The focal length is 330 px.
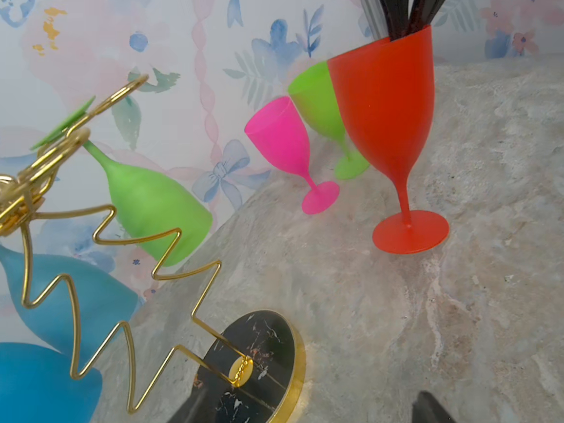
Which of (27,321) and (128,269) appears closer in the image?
(27,321)

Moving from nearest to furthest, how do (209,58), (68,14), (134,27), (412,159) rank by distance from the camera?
(412,159) < (68,14) < (134,27) < (209,58)

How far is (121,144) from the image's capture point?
62.8 cm

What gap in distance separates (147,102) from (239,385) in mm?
492

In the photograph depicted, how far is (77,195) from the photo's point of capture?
0.614 m

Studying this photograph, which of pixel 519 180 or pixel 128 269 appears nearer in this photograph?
pixel 519 180

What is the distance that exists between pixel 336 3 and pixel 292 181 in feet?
1.328

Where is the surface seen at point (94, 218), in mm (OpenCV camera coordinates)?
(-340, 13, 635)

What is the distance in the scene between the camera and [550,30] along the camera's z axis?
534mm

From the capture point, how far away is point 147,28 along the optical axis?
0.606 metres

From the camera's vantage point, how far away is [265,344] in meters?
0.398

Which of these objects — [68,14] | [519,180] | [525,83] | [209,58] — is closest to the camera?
[519,180]

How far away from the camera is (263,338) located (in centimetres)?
40.7

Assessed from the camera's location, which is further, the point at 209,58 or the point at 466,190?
the point at 209,58

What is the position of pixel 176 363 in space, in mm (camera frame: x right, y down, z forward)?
(-155, 214, 500)

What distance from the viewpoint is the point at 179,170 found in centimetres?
68.4

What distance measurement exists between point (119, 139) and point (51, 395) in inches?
17.56

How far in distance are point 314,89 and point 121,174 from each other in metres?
0.278

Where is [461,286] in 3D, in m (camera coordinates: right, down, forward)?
(0.189, 0.074, 0.327)

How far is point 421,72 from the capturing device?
9.44 inches

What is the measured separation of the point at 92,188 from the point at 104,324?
352 millimetres

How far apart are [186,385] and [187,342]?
0.071m

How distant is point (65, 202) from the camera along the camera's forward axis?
0.610 metres
